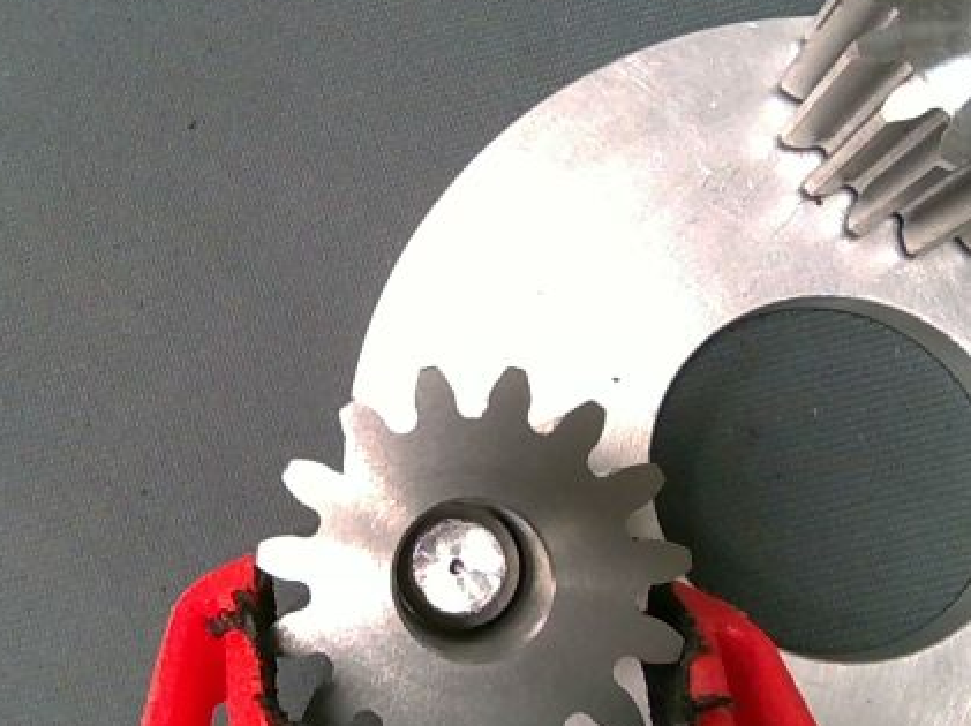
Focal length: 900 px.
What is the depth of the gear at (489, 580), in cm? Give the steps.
True size ≈ 3.4 cm
Endpoints: (285, 652), (628, 532)
Size in pixels = sqrt((628 - 285)^2 + (652 - 532)^2) = 363 px
Distance from the camera = focal length * true size / size in pixels = 900 * 3.4 / 363 = 8.4 cm
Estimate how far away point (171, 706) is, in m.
0.08
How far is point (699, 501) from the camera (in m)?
0.13
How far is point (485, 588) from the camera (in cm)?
8.5
